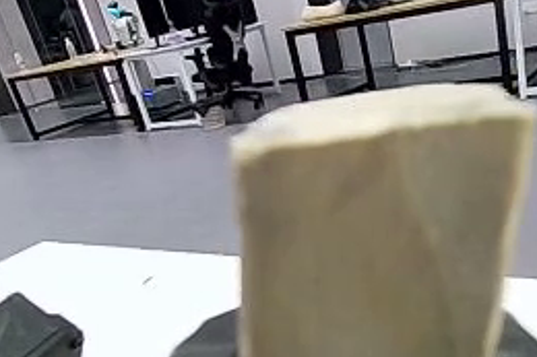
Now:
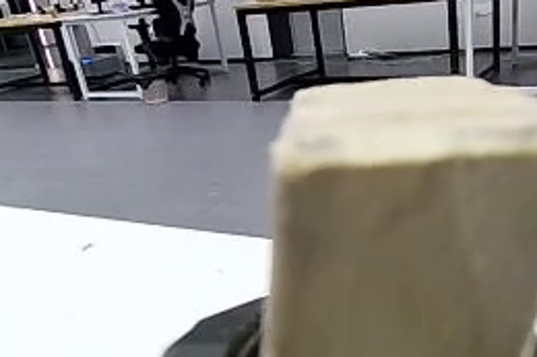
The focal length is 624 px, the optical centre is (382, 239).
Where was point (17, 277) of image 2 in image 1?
[84, 313]
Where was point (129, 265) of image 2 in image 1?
[188, 295]
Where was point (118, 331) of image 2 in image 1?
out of view
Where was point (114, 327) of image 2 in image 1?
out of view
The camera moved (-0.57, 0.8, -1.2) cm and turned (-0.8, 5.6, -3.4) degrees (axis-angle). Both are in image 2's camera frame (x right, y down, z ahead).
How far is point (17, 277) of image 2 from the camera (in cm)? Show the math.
In image 1: (84, 313)
Lens distortion: small
With the camera's turn undone = (84, 313) rotated by (0.8, -5.6, 3.4) degrees = (2, 287)
Shift in x = 2 - 17 = -15 px
Pixels from centre = 2 - 382 = -380 px
Depth = (focal length * move right - pixels from centre * move ahead) / shift = (624 * (-0.57) - (-380) * (-1.2)) / (-15) = (-355.68 - 456) / (-15) = -811.68 / (-15) = 54.1 cm
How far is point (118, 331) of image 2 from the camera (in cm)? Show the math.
In image 1: out of view, so can't triangulate
Estimated depth: about 44.6 cm
